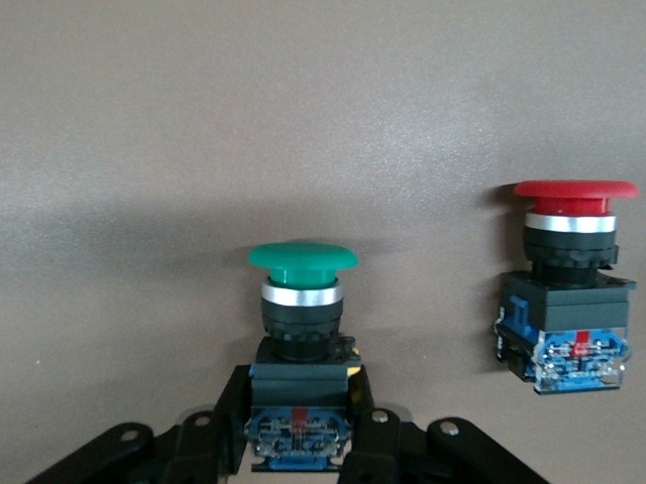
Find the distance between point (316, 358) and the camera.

13.5 centimetres

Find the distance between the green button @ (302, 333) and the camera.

13.1 centimetres

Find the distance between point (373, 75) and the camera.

15.1 centimetres

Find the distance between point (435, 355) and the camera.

16.7 centimetres

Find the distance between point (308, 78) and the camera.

15.0 centimetres

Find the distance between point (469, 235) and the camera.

16.1 centimetres

